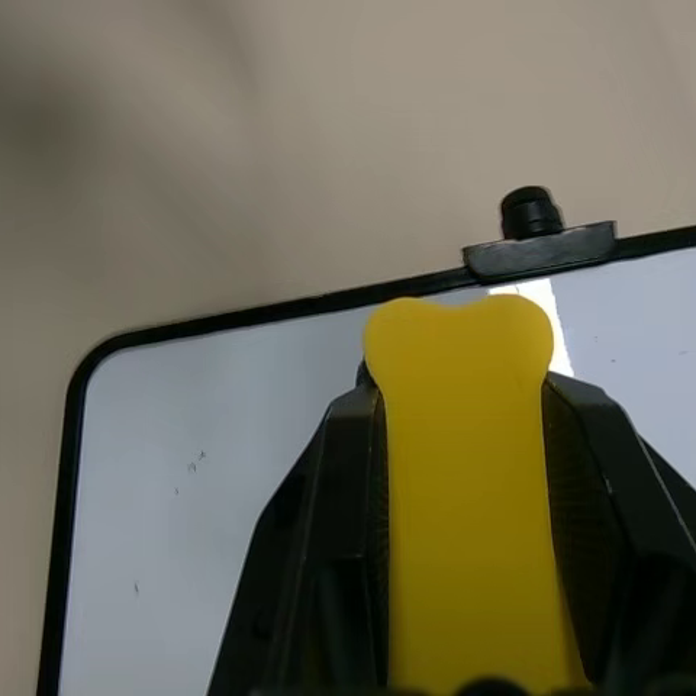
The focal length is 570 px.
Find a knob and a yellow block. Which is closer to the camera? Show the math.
Knob: pixel (531, 213), depth ~ 11.2 cm
Yellow block: pixel (464, 493), depth ~ 8.6 cm
Depths: 8.6 < 11.2
Answer: yellow block
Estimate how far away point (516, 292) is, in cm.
11.5
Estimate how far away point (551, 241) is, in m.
0.112
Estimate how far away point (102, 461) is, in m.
0.119
